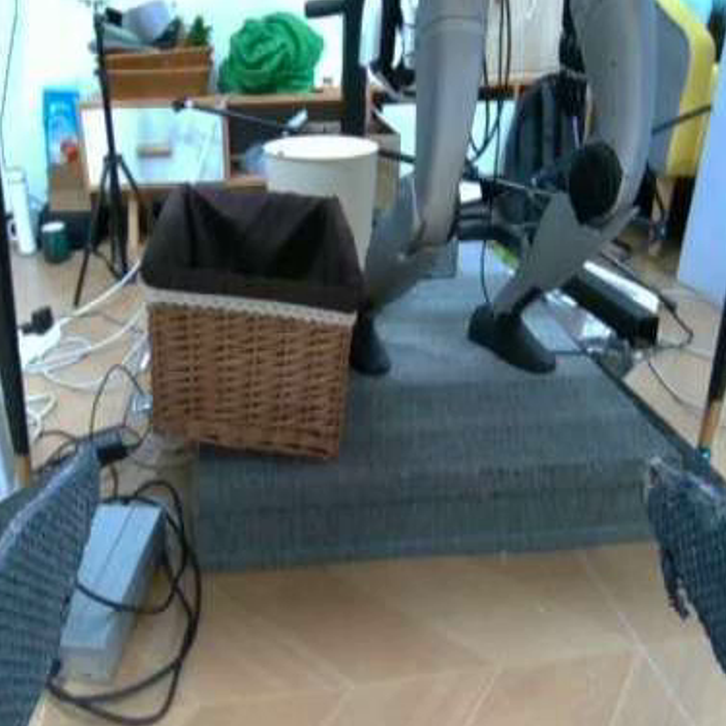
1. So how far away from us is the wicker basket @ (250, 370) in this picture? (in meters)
Roughly 0.942 m from the viewpoint.
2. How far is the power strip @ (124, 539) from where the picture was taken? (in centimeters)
About 97.4 cm.
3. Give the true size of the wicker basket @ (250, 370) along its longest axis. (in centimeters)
Roughly 29.0 cm at its longest.
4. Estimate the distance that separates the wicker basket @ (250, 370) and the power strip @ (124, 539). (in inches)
Roughly 11.0 in in a straight line.
